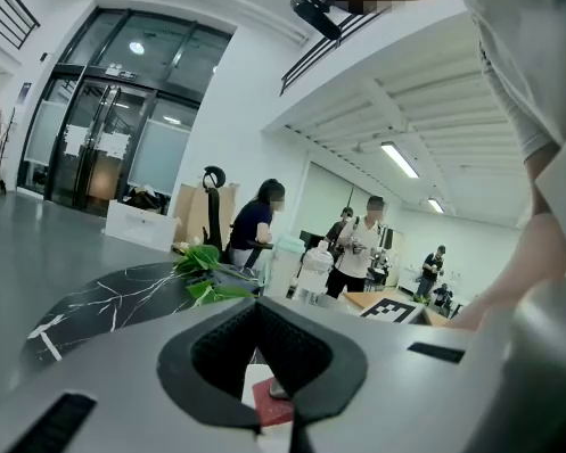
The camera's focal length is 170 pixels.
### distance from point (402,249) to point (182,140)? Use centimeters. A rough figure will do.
712 cm

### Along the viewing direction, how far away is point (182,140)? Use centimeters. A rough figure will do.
261 cm

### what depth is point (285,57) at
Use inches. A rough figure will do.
110 in

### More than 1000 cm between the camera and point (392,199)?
no

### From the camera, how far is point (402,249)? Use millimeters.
5555 mm

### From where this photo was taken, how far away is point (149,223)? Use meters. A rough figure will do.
2.03 m

